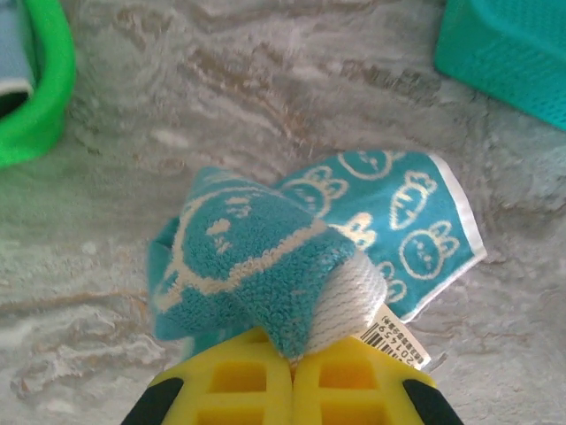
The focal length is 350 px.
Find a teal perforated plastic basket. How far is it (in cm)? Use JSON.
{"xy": [500, 46], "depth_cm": 31.3}
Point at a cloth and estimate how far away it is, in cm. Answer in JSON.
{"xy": [400, 204], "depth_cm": 31.5}
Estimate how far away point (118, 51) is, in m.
0.316
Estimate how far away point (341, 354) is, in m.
0.073
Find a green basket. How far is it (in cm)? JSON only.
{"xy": [32, 128], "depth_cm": 19.8}
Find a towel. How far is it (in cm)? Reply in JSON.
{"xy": [244, 258], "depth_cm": 8.2}
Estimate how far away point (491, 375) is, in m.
0.333
